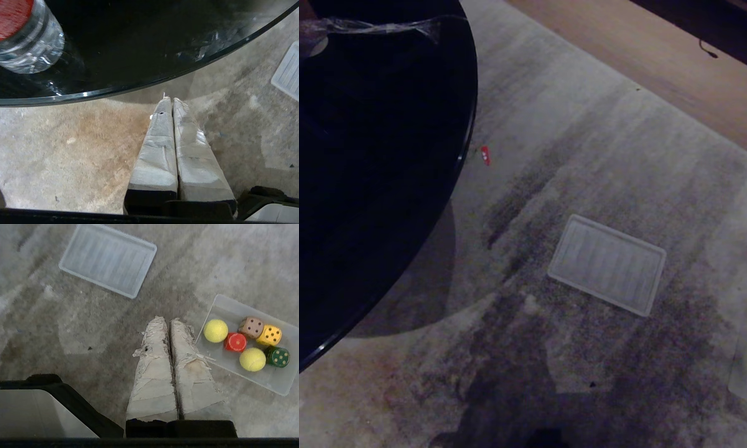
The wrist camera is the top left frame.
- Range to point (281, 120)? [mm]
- about 647 millimetres
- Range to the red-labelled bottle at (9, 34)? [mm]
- about 137 millimetres
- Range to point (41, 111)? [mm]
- about 633 millimetres
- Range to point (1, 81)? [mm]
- about 193 millimetres
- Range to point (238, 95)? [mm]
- about 658 millimetres
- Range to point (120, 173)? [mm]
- about 605 millimetres
